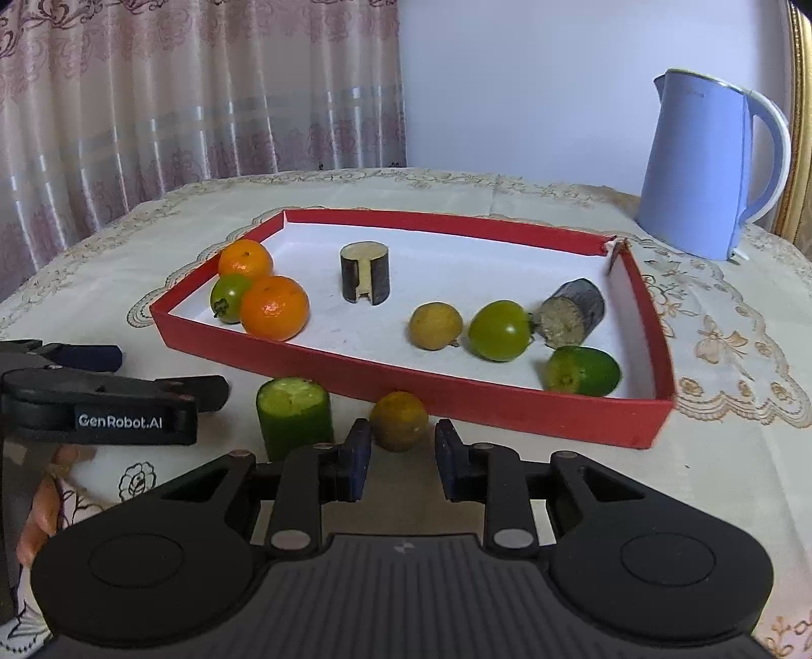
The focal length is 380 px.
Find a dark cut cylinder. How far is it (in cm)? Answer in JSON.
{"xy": [365, 261], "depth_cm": 24.6}
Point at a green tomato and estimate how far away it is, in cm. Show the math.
Position in the image: (500, 335)
Opposite edges: (482, 357), (520, 305)
Size in the image = √((520 − 482)² + (357 − 305)²) = 64 px
Physical size ≈ 3.6 cm
Depth = focal length × physical size ÷ size in the image = 380 × 3.6 ÷ 64 = 21.4 cm
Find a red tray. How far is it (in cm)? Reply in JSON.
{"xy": [463, 261], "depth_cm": 31.3}
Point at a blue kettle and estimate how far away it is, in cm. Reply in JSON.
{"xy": [695, 207], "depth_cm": 33.4}
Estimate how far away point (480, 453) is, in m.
0.095
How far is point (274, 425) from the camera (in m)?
0.149
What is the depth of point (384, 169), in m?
0.611
